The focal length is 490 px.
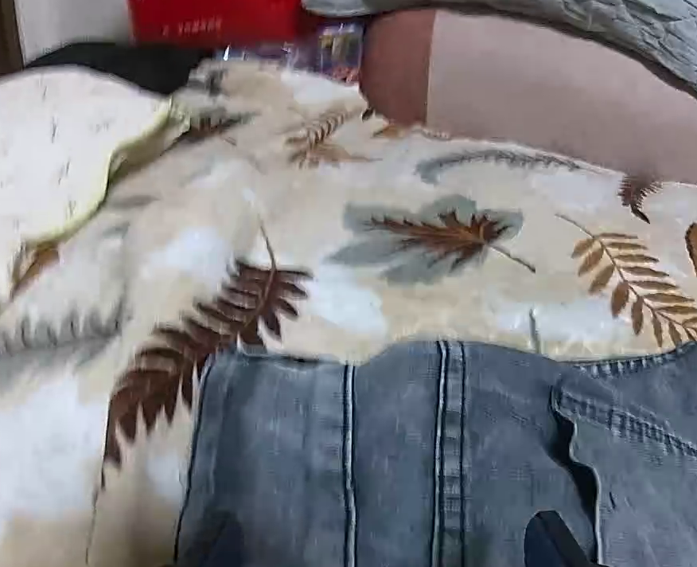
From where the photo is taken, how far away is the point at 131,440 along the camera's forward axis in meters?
0.180

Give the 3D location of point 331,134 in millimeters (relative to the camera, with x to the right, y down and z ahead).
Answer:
(-21, -173, 546)

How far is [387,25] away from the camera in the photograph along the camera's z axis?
1.978 ft

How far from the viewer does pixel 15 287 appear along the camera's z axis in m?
0.310

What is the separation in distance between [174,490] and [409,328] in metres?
0.154

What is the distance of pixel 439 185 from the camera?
1.430 ft

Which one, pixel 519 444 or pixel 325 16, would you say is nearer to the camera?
pixel 519 444

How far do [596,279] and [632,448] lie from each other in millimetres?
174

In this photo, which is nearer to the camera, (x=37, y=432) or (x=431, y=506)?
(x=431, y=506)

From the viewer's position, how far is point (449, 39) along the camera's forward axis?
1.894ft

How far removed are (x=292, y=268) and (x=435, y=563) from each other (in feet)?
0.721

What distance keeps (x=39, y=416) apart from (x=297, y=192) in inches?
10.51

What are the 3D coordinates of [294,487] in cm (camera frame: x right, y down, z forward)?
(-2.0, 7.1, 16.1)

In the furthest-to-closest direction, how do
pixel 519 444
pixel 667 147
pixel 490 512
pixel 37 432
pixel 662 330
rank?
pixel 667 147 > pixel 662 330 > pixel 37 432 > pixel 519 444 > pixel 490 512

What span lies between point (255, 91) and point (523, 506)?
58.6 centimetres

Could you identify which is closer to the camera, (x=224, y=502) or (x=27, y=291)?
(x=224, y=502)

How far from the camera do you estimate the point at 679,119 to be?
0.523m

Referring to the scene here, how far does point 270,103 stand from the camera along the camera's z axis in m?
0.586

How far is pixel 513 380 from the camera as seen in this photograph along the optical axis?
19.1cm

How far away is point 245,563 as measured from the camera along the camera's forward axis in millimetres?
142

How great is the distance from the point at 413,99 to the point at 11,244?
1.626 ft

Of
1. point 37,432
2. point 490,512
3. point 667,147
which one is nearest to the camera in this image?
point 490,512

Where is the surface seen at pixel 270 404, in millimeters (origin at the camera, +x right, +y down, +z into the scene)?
(-31, 47, 189)
